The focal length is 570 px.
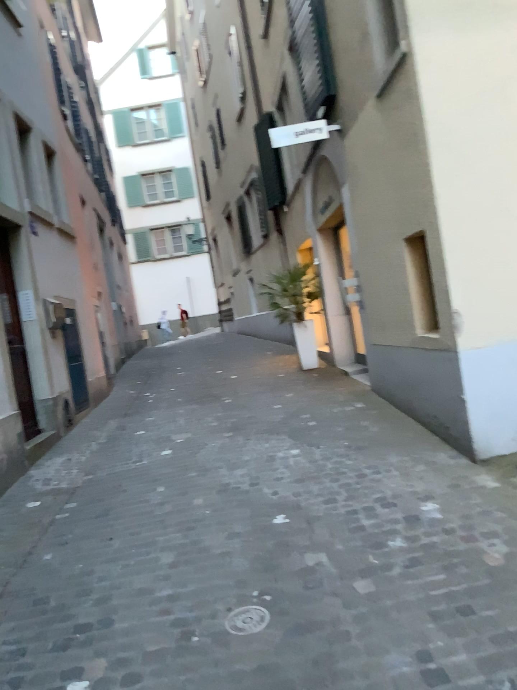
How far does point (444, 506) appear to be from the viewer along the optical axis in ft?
10.0

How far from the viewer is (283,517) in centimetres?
326

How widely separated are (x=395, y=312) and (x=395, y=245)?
586mm

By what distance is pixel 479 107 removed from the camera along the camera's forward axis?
12.0 ft

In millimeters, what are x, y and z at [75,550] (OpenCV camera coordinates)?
(-1040, 1213, 3260)

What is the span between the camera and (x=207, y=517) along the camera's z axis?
343cm

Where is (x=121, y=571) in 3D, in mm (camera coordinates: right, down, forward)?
(-695, 1194, 2914)

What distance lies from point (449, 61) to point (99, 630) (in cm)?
374

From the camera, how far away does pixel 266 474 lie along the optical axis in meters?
4.01

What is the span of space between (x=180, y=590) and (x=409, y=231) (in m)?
2.78

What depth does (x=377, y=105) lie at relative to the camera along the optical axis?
4.28 m

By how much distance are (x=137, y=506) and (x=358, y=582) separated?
5.90 feet

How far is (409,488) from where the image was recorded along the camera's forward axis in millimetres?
3381

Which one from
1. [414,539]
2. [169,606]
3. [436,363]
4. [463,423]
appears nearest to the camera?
[169,606]

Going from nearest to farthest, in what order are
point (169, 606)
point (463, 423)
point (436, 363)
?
point (169, 606) < point (463, 423) < point (436, 363)

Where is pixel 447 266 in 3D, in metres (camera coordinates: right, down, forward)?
(1.21, -0.45, 3.63)

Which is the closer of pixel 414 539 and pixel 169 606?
pixel 169 606

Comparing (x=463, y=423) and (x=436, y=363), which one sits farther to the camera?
(x=436, y=363)

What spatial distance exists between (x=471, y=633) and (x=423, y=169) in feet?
8.74

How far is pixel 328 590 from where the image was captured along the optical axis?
8.09 feet

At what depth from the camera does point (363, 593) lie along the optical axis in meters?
2.40

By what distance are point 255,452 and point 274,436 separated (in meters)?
0.40

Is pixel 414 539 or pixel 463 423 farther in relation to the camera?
pixel 463 423
